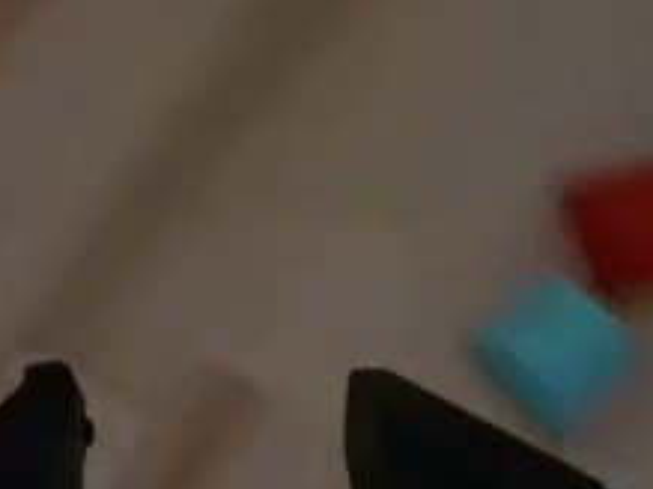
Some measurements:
Q1. Give me the range from the camera to pixel 484,320. Use centimeters. A rough figure will do.
A1. 30

Q2. Distance of pixel 248,19 from the lens? Use centimeters. A rough figure will do.
A2. 33

Q3. From this vantage point, how far off is pixel 615,487? Use centimeters. A rough figure will do.
A3. 29

Q4. what depth is pixel 243,281 at
Use centimeters. A rough figure will do.
A4. 29

